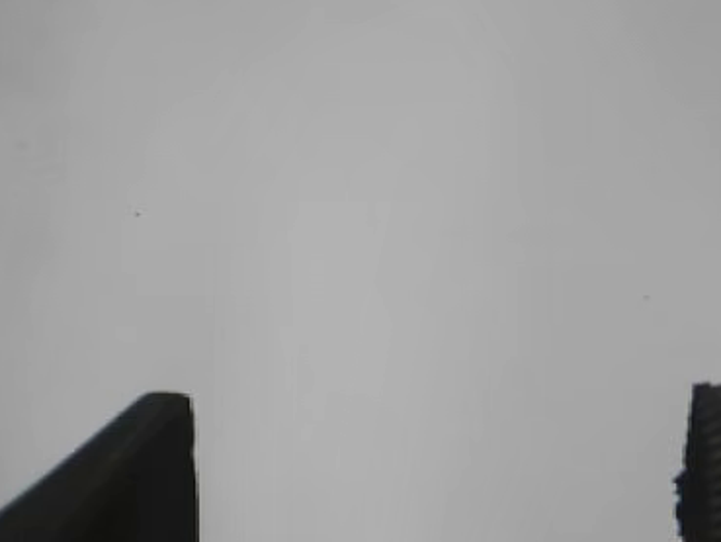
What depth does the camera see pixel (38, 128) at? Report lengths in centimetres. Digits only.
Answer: 47.5
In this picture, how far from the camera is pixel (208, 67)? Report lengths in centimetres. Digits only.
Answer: 49.3
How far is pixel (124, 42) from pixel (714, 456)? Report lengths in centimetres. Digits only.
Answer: 45.5
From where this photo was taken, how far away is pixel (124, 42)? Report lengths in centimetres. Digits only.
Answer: 50.8
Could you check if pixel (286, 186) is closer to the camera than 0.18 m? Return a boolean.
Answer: False
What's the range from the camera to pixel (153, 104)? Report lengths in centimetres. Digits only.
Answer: 48.1
